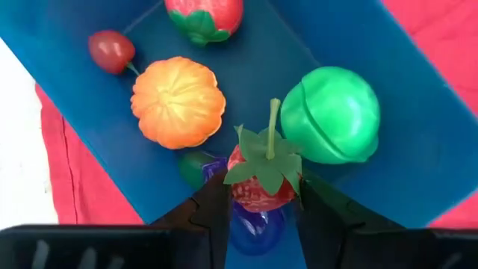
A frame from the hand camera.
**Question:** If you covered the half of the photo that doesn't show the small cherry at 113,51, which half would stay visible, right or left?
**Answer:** left

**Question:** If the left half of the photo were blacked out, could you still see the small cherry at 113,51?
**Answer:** no

